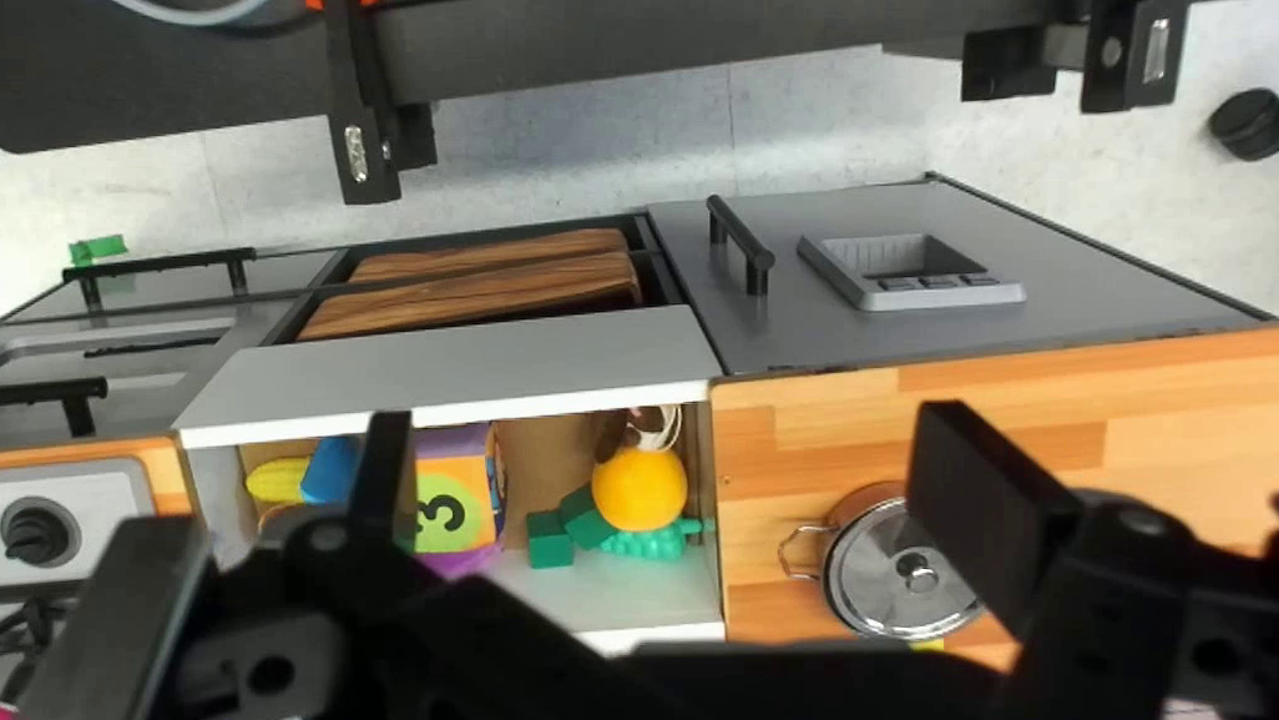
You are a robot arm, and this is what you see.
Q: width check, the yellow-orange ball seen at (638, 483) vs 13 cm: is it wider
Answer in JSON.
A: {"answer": false}
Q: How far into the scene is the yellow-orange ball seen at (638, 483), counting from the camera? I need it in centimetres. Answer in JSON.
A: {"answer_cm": 60.9}
